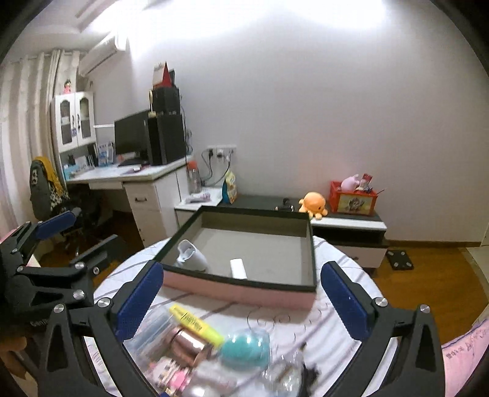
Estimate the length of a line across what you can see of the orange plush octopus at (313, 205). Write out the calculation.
True size ~ 15.3 cm
Edge pixels: (313, 191), (313, 216)
Size in the image = 216 - 191 = 25 px
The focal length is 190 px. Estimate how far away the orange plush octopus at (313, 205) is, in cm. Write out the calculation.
Distance = focal length * true size / size in the image = 190 * 15.3 / 25 = 116.3 cm
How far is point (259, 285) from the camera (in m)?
0.257
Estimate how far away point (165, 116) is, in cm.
113.5
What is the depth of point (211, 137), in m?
1.401
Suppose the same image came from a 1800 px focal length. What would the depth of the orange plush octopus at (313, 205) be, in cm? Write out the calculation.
Distance = focal length * true size / size in the image = 1800 * 15.3 / 25 = 1101.6 cm
